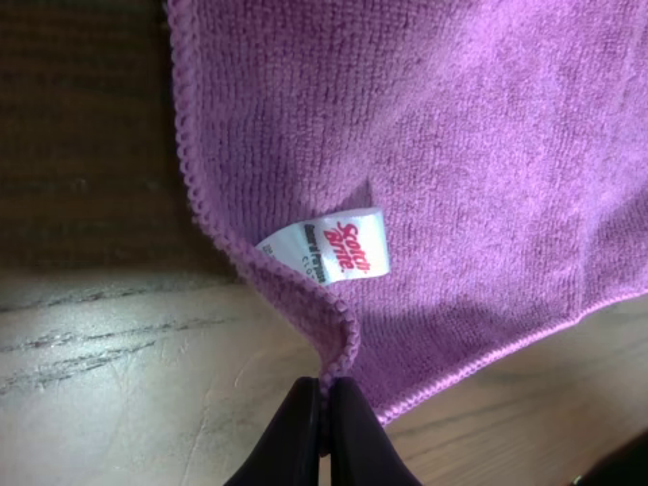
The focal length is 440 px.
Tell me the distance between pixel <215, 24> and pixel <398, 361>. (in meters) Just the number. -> 0.099
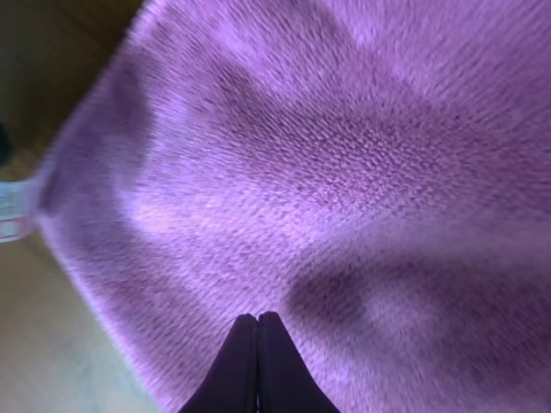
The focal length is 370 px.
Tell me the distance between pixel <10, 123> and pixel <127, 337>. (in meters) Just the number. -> 0.089
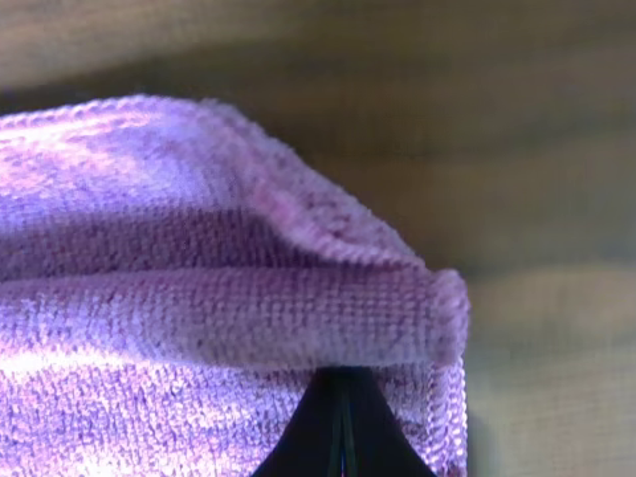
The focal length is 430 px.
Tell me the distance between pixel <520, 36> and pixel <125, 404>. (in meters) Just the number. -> 0.112
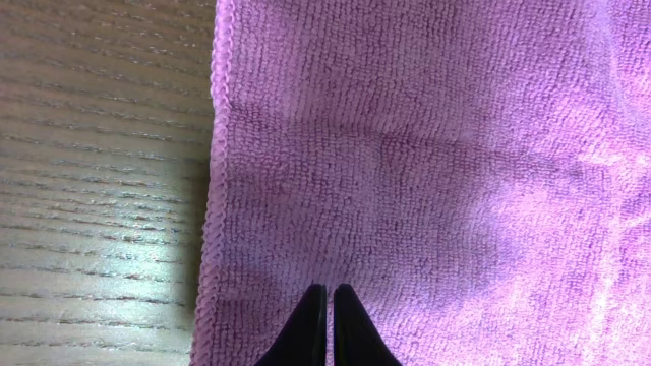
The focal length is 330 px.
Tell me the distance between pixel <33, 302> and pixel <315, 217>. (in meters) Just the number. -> 0.079
